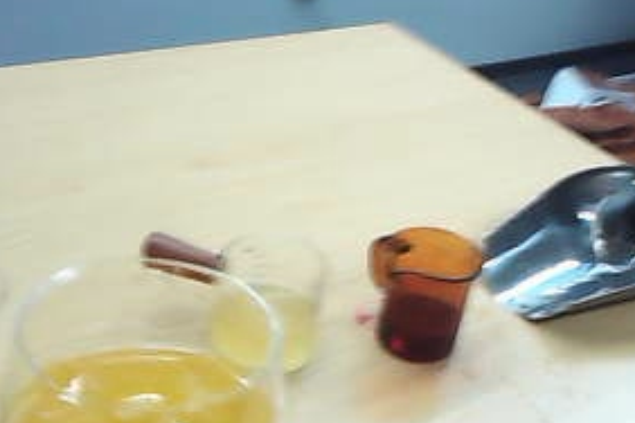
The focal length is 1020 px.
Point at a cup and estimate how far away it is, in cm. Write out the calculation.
Location: (422, 266)
Edges: (426, 228), (426, 361)
Apparent size = 361 - 228 = 133 px
True size ~ 7.9 cm
Depth = focal length * true size / apparent size = 1020 * 7.9 / 133 = 60.6 cm
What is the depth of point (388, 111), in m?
0.89
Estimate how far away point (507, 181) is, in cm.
82.3
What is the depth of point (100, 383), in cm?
27.9
